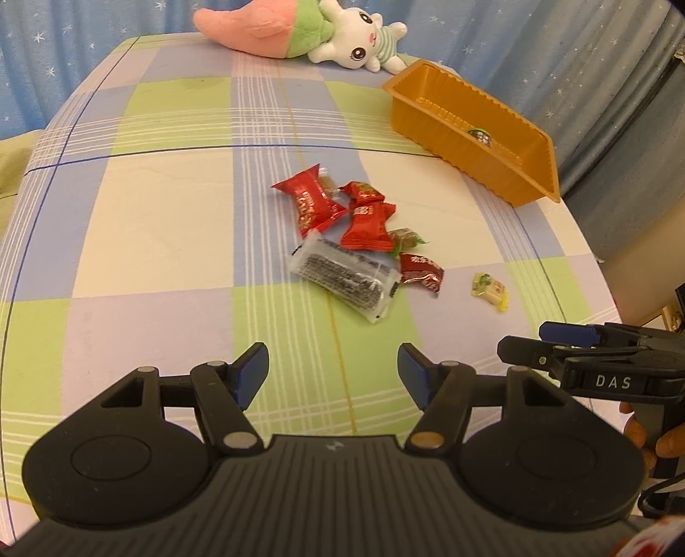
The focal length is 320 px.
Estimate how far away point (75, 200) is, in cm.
24.5
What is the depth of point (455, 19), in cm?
57.6
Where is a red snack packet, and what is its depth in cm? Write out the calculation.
Location: (317, 211)
Endpoints: (295, 174), (327, 228)
Span in the image = sqrt((327 - 295)^2 + (228 - 174)^2) = 63 px
Actual span ≈ 5.7 cm
Depth = focal length * actual span / span in the image = 320 * 5.7 / 63 = 29.0 cm
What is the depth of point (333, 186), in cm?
31.7
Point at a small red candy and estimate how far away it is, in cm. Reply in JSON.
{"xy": [367, 232], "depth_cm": 28.2}
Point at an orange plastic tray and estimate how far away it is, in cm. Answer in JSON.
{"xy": [429, 97], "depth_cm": 49.0}
